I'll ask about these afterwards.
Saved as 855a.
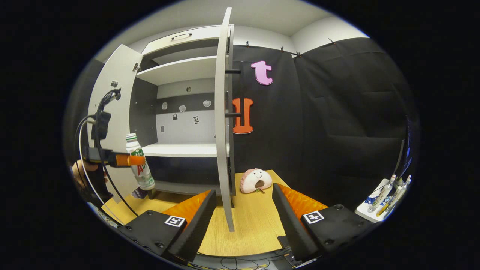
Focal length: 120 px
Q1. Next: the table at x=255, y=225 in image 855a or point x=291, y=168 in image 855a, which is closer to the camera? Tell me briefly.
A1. It looks like the table at x=255, y=225 in image 855a is nearer.

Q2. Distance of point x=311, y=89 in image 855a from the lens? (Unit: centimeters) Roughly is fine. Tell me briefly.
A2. 88 centimetres or so.

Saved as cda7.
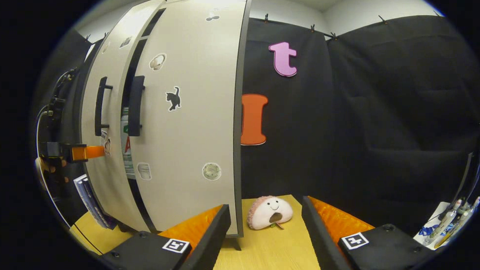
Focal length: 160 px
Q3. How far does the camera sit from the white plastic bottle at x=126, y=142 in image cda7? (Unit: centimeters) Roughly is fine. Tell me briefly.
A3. Looks like 33 centimetres.

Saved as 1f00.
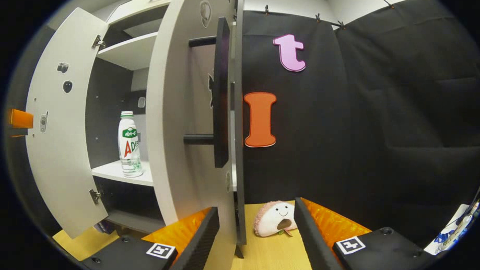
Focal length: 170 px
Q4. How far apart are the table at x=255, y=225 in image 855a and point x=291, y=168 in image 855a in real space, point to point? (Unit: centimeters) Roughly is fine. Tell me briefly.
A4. Just about 80 centimetres.

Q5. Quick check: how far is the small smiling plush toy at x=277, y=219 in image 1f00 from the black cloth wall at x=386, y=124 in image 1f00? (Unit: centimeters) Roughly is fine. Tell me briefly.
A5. Close to 78 centimetres.

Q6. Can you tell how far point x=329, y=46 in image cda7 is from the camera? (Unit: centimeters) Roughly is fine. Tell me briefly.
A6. About 92 centimetres.

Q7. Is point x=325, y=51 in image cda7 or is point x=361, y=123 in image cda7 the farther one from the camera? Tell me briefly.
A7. Point x=325, y=51 in image cda7 is further away.

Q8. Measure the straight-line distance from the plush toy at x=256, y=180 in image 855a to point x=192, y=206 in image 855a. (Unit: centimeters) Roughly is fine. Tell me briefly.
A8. Roughly 64 centimetres in a straight line.

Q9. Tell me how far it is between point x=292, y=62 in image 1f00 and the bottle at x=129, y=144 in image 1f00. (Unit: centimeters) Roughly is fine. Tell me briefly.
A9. 94 centimetres or so.

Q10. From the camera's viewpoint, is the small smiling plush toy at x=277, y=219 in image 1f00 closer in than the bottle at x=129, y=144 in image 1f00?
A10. no

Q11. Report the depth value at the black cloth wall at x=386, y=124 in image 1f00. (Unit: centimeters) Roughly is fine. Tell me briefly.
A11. It's 64 centimetres away.

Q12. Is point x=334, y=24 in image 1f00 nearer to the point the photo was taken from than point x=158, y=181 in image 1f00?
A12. no

